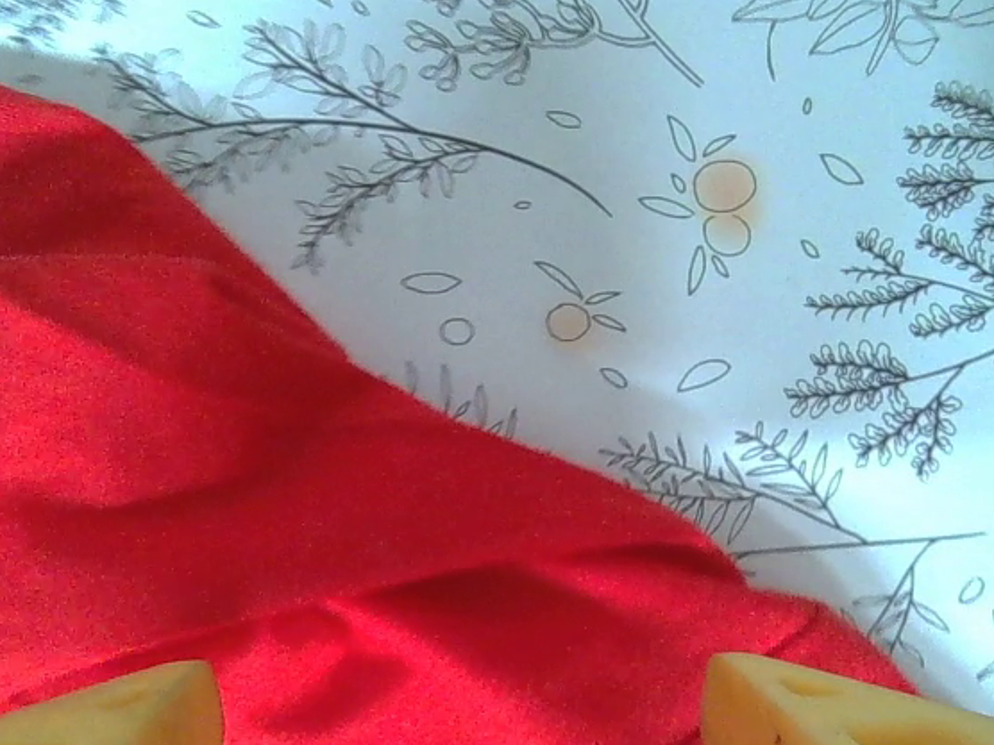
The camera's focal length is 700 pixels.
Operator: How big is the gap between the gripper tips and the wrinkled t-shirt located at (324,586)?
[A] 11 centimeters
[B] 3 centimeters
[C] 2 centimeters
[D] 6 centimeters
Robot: [B]
